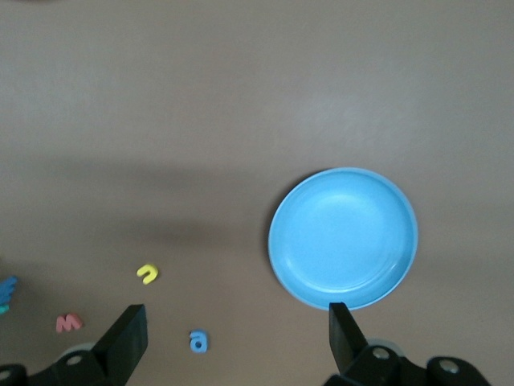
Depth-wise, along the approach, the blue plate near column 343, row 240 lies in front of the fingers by 26.6 centimeters.
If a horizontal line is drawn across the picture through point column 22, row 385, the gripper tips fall above it.
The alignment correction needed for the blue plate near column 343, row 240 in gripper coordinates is 13.1 centimeters right and 3.6 centimeters down.
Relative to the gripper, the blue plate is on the right.
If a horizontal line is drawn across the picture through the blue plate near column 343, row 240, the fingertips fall below it.
